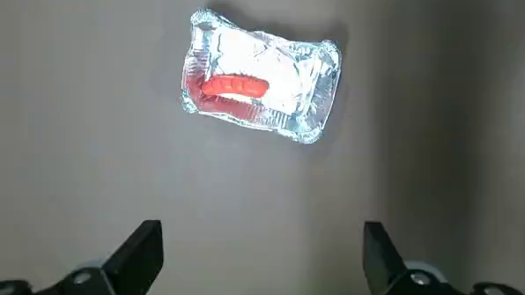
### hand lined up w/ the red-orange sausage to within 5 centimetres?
nope

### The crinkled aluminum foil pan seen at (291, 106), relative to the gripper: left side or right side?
right

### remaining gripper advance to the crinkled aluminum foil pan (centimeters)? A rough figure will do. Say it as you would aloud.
thirty-nine centimetres

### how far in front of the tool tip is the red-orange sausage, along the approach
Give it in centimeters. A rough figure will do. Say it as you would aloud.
thirty-eight centimetres

